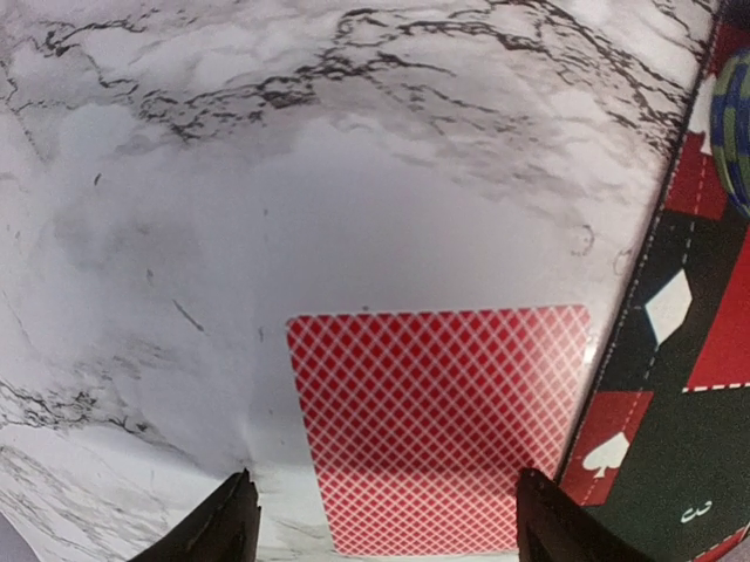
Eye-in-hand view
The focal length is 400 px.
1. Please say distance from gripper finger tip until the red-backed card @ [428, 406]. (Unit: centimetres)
3.0 cm
